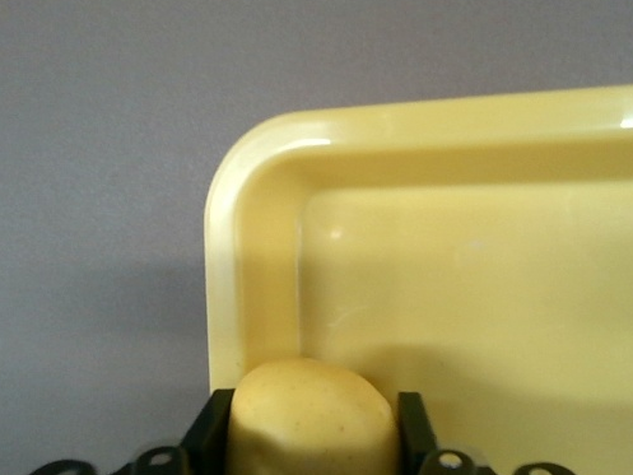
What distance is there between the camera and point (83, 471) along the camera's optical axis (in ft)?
0.361

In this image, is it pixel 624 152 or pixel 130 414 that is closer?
pixel 624 152

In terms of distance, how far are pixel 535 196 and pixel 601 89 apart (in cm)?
4.4

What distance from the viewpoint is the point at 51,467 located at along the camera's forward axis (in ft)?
0.362

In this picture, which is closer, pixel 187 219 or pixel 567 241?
pixel 567 241

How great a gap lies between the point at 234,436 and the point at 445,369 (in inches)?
3.34

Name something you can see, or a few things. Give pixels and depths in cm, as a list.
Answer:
- potato (311, 418): 12.7 cm

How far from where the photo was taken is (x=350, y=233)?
193mm

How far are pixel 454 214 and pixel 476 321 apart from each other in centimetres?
4.0

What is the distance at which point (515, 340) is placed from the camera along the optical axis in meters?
0.171

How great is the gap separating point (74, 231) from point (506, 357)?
205 mm

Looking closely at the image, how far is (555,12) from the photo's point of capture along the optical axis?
164 millimetres

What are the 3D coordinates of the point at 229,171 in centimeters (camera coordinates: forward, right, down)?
(18.8, -3.2, -2.5)

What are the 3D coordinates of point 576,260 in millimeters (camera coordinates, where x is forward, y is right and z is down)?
(163, 89, 8)

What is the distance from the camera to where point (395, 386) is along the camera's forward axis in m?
0.188

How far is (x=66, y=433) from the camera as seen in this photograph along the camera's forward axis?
0.828 feet

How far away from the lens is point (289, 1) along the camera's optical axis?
0.201 metres
